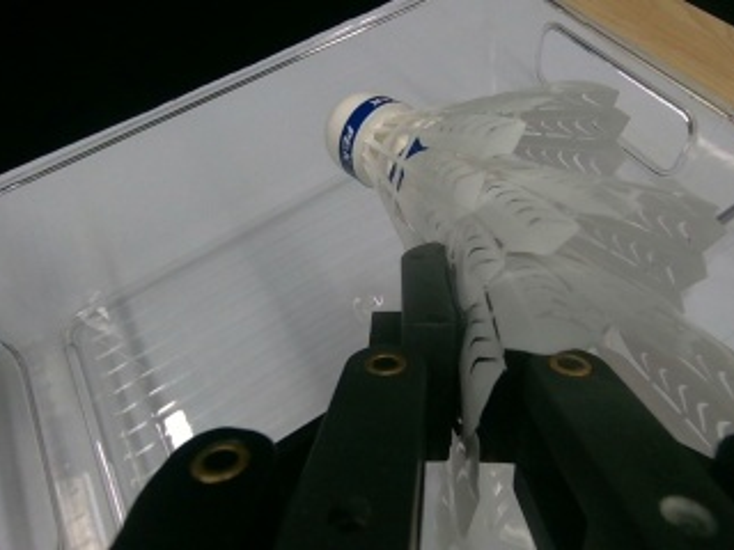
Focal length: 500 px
1. What's nearer the camera in this picture, the point at (537, 475) or the point at (170, 276)?
point at (537, 475)
2. From the camera, how far is the point at (308, 230) in millimetres?
254
3. quick check: the point at (732, 216) or the point at (482, 33) closer to cam?
point at (732, 216)
4. What's the distance from my viewpoint to the point at (372, 289) in millimetres?
230
5. Can you estimate how far the point at (482, 33) is from the point at (372, 289) in millimetres?
201
6. Roughly how far is the point at (732, 216) from the point at (76, 340) in the actual scene in millimetres?
313
7. Please estimate how far the point at (537, 475) lies from the point at (170, 276). (in millimetres)
221
